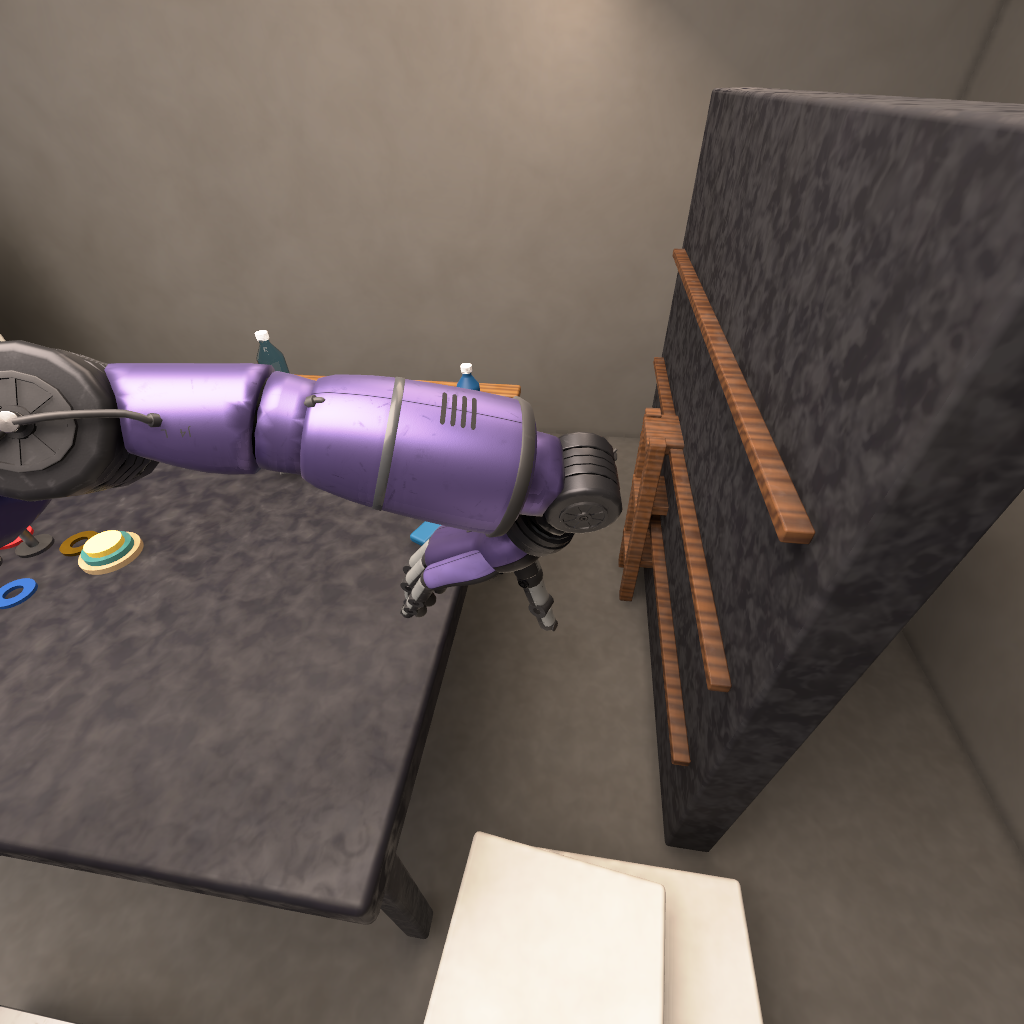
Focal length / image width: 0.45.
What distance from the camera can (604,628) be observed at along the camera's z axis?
1.86m

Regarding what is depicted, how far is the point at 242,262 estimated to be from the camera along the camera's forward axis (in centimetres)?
249.4

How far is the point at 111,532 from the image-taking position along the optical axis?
109.1cm

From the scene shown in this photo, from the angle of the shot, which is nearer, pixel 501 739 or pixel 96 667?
pixel 96 667

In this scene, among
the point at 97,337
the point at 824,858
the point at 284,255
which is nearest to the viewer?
the point at 824,858

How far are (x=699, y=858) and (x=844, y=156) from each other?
1.56 meters

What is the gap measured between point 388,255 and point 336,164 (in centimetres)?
40.1

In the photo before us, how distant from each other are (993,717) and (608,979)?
136.9cm

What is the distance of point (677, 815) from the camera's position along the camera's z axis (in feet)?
4.01

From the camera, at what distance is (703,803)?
3.603 feet

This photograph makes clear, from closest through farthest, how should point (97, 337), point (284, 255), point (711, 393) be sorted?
1. point (711, 393)
2. point (284, 255)
3. point (97, 337)

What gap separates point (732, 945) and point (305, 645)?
1.08 m

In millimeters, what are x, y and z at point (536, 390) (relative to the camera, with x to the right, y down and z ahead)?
(138, -684, 2733)

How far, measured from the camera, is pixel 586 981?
86.4 cm

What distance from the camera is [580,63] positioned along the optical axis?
1820mm

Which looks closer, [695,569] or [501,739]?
[695,569]

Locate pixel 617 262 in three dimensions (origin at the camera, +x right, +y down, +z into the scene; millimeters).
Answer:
(488, -1153, 2246)

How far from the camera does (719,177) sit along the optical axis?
4.287 ft

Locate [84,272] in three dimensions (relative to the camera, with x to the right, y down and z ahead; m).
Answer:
(-2.335, -1.308, 2.654)

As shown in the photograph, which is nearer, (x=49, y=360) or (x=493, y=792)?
(x=49, y=360)

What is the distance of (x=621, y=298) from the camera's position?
2347mm

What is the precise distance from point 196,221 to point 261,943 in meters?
2.92

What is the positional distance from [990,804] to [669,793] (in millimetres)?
947
